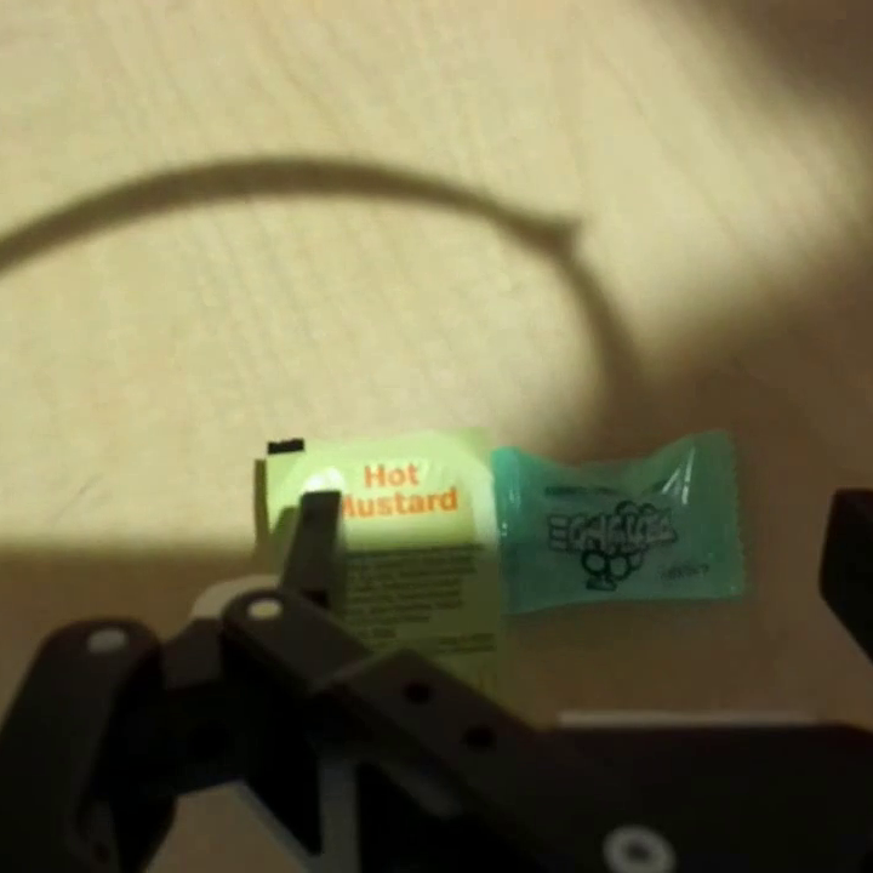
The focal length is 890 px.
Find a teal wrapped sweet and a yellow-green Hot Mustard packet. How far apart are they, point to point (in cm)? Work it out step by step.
Teal wrapped sweet: pixel (626, 532), depth ≈ 19.2 cm
Yellow-green Hot Mustard packet: pixel (415, 581), depth ≈ 17.8 cm
Gap in the image plane ≈ 4.6 cm
Depth gap = 19.2 - 17.8 = 1.4 cm
Distance = sqrt(gap in the image plane^2 + depth gap^2) = sqrt(4.6^2 + 1.4^2) = 4.8 cm
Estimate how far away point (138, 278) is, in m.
0.211
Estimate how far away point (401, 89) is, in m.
0.227
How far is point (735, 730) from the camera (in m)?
0.096
